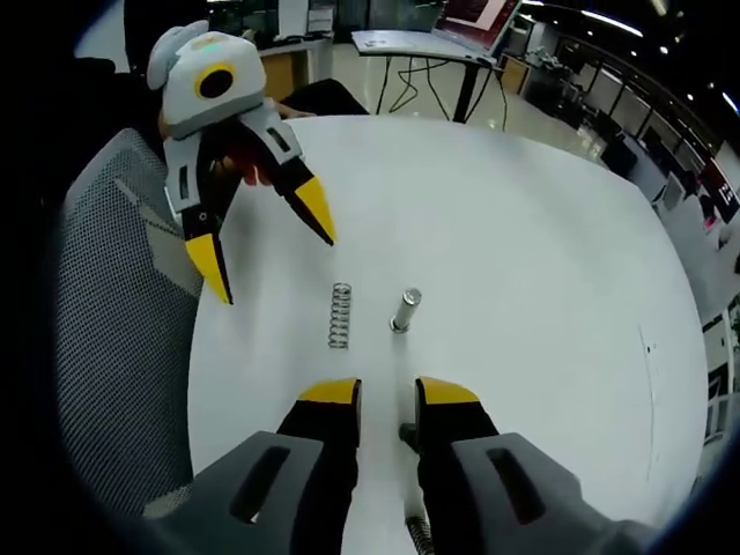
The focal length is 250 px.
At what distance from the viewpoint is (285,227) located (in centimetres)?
24.7

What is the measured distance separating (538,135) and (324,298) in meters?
3.153

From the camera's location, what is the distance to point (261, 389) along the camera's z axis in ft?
0.537

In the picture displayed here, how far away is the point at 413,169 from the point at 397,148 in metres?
0.057

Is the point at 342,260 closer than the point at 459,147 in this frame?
Yes

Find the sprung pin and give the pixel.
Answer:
[414,533]

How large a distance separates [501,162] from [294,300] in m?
0.379

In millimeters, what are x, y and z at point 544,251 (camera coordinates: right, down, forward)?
(206, -28, 255)

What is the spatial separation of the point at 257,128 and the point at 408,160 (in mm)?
228

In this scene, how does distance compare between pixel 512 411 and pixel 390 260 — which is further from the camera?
pixel 390 260

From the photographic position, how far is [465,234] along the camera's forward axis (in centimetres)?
25.6

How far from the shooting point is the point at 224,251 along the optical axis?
22.7 cm

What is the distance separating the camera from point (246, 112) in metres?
0.135

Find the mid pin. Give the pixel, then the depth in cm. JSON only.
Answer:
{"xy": [407, 436], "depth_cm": 14.8}

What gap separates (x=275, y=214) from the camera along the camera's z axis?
0.255m

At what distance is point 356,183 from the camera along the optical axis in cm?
28.6

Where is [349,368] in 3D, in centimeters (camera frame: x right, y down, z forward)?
(-2.3, 7.3, 17.9)

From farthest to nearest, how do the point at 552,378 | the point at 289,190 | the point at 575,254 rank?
the point at 575,254 > the point at 552,378 > the point at 289,190

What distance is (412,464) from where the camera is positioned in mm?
141
